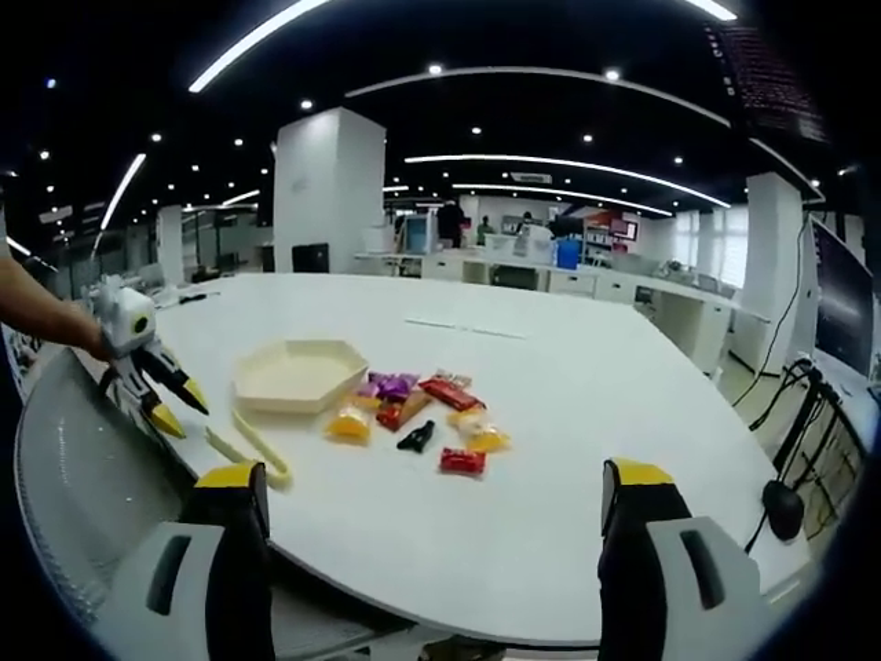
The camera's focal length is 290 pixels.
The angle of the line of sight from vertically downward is 71°.
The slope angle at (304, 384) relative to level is 1°.
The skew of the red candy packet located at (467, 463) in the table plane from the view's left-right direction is 11°.
